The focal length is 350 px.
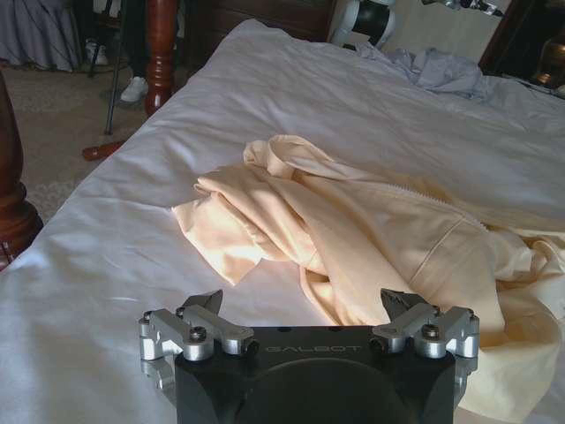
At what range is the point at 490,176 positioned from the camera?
2.370 ft

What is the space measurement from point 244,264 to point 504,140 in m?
0.913

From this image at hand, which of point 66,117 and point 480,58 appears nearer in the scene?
point 66,117

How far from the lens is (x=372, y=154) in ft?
2.138

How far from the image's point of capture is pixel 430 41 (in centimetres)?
328.5

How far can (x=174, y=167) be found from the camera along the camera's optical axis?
0.454 metres

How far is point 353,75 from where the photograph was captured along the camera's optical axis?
45.97 inches

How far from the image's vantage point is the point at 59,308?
255 millimetres

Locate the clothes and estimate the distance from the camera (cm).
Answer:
(353, 230), 32.1 cm

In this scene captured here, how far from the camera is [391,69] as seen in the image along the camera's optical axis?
143.6 centimetres

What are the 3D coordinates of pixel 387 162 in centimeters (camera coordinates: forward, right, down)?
(64.5, 19.2, -10.2)

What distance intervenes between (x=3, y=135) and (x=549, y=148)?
1202 mm

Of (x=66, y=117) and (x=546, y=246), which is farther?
(x=66, y=117)

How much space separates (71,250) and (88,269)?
2.9 centimetres

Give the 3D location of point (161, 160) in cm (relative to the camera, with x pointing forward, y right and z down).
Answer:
(46.2, -16.4, -7.5)

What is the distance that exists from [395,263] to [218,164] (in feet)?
0.937

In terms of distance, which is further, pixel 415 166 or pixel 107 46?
pixel 107 46

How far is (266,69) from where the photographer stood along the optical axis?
0.956 m
